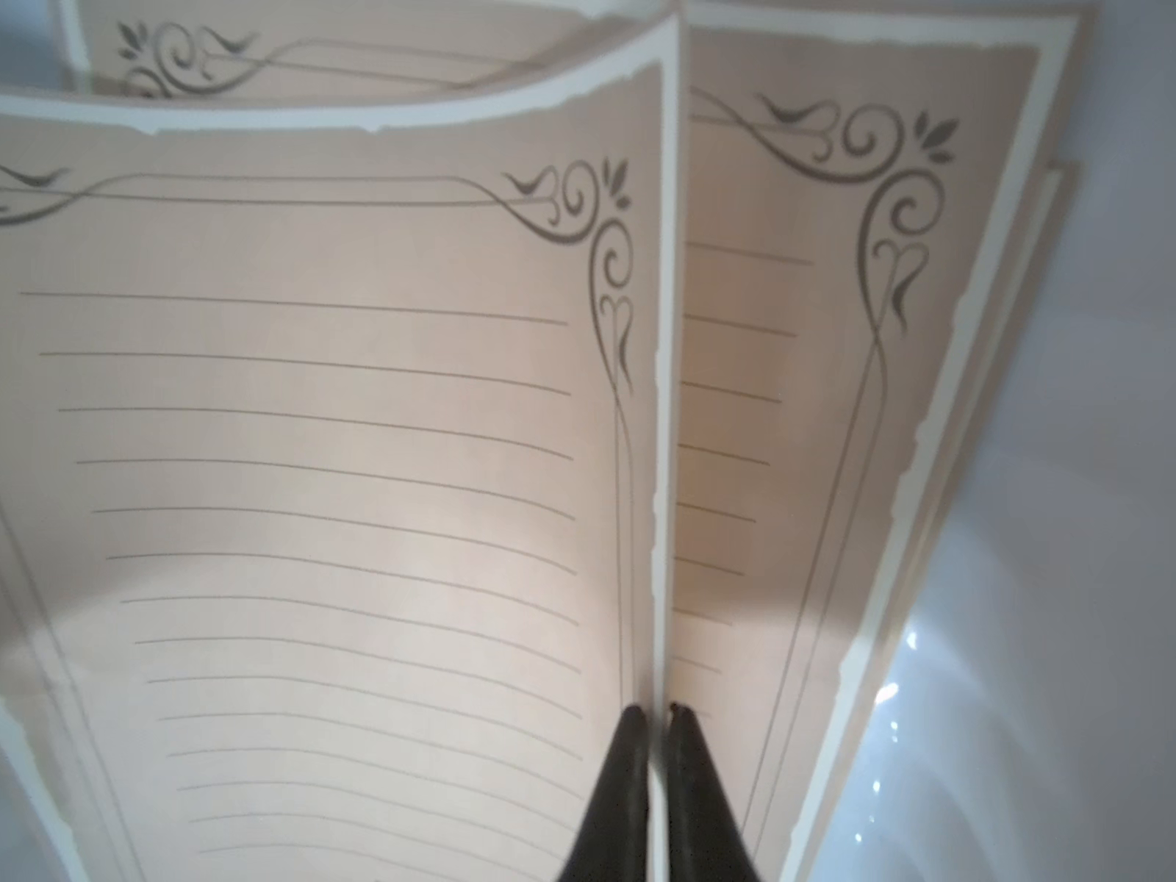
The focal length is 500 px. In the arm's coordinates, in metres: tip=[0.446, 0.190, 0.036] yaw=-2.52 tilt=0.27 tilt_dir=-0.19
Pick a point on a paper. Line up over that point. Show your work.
Paper: pixel (345, 474)
Where the gripper would land: (668, 680)
Gap right in the image ≈ -0.075 m
Gap up in the image ≈ 0.038 m
Image right, in the arm's axes = (cos(yaw), sin(yaw)) = (cos(-2.52), sin(-2.52)) = (-0.813, -0.582)
Image up, in the arm's axes = (-sin(yaw), cos(yaw)) = (0.582, -0.813)
Move = gap right × image right + gap up × image up = -0.075 × (-0.813, -0.582) + 0.038 × (0.582, -0.813) = (0.083, 0.013) m
New position = tip + move = (0.446, 0.190) + (0.083, 0.013) = (0.529, 0.203) m
Length of the move = √(0.083² + 0.013²) = 0.084 m
Lined up before the move (within 0.02 m)? 0.084 ≥ 0.02, so no
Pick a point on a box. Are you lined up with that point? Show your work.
Box: pixel (891, 690)
Where the gripper would land: (668, 680)
Gap right in the image ≈ 0.047 m
Gap up in the image ≈ -0.001 m
Image right, in the arm's axes = (cos(yaw), sin(yaw)) = (cos(-2.52), sin(-2.52)) = (-0.813, -0.582)
Image up, in the arm's axes = (-sin(yaw), cos(yaw)) = (0.582, -0.813)
Move = gap right × image right + gap up × image up = 0.047 × (-0.813, -0.582) + (-0.001) × (0.582, -0.813) = (-0.039, -0.027) m
New position = tip + move = (0.446, 0.190) + (-0.039, -0.027) = (0.407, 0.163) m
Length of the move = √((-0.039)² + (-0.027)²) = 0.047 m
Lined up (within 0.02 m)? 0.047 ≥ 0.02, so no
